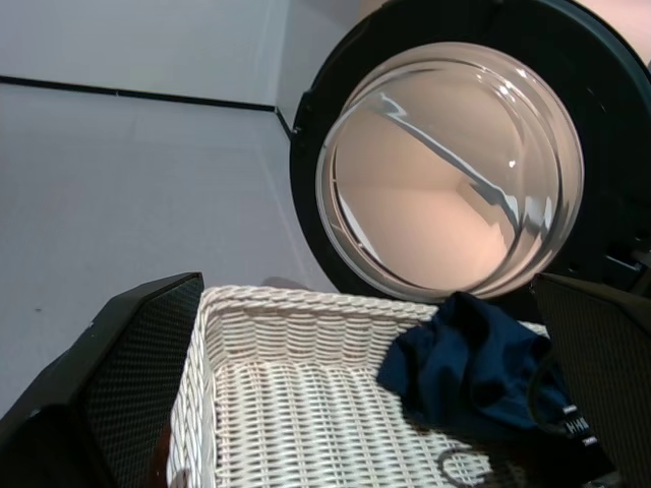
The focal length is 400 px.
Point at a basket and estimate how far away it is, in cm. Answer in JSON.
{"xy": [281, 406], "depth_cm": 29.9}
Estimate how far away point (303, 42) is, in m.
1.429
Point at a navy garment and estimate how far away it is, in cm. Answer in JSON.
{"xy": [460, 370], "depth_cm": 30.9}
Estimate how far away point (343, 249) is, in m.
0.492
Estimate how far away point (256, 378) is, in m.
0.309
